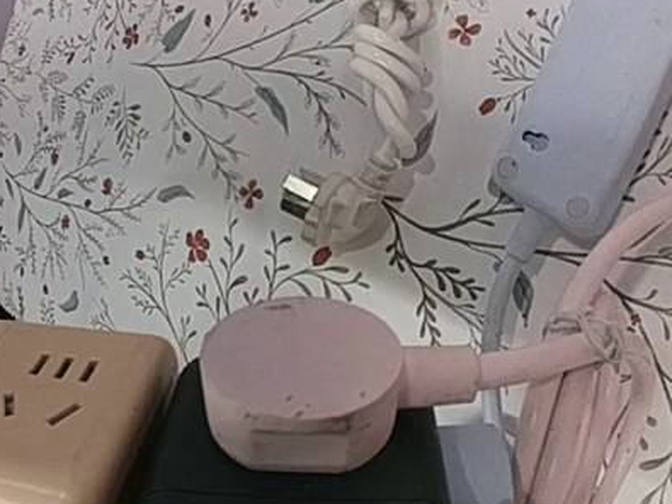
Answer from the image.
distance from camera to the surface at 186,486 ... 3.6 inches
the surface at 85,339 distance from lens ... 4.9 inches
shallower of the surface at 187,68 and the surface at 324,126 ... The surface at 324,126
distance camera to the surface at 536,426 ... 4.6 inches
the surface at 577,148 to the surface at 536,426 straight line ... 4.0 inches
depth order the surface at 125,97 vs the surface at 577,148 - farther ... The surface at 125,97
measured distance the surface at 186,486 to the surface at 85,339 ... 2.0 inches
